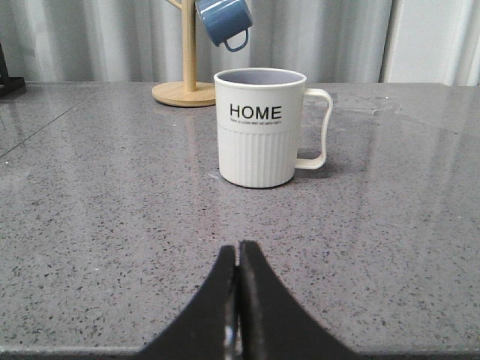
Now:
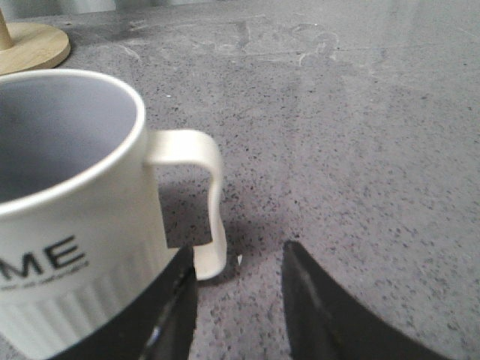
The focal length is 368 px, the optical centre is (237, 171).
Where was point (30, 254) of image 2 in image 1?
[267, 108]
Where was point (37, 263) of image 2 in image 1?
[268, 113]
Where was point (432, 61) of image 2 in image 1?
[468, 119]
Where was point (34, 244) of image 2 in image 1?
[270, 104]
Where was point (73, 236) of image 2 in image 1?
[281, 106]
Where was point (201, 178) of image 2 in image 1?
[308, 148]
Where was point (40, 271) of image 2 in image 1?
[267, 118]
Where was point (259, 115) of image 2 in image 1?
[343, 130]
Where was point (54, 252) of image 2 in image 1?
[274, 110]
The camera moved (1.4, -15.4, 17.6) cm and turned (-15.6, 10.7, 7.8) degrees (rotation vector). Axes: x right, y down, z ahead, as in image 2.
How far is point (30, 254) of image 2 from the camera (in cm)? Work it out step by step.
In image 1: (267, 108)
Lens distortion: small
With the camera's turn undone = (267, 108) rotated by (15.6, -10.7, -7.8) degrees = (180, -3)
Shift in y = -3 - 254 = -257 px
Pixels from centre = -3 - 171 = -174 px
Depth = (focal length · move down - pixels from centre · move ahead) / shift = (368 · (-15.4) - (-174) · 17.6) / (-257) = (-5667.2 - (-3062.4)) / (-257) = -2604.8 / (-257) = 10.1 cm
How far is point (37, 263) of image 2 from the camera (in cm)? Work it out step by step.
In image 1: (268, 113)
Lens distortion: small
With the camera's turn undone = (268, 113) rotated by (15.6, -10.7, -7.8) degrees = (182, 3)
Shift in y = 3 - 263 = -260 px
Pixels from centre = 3 - 171 = -168 px
Depth = (focal length · move down - pixels from centre · move ahead) / shift = (368 · (-15.4) - (-168) · 17.6) / (-260) = (-5667.2 - (-2956.8)) / (-260) = -2710.4 / (-260) = 10.4 cm
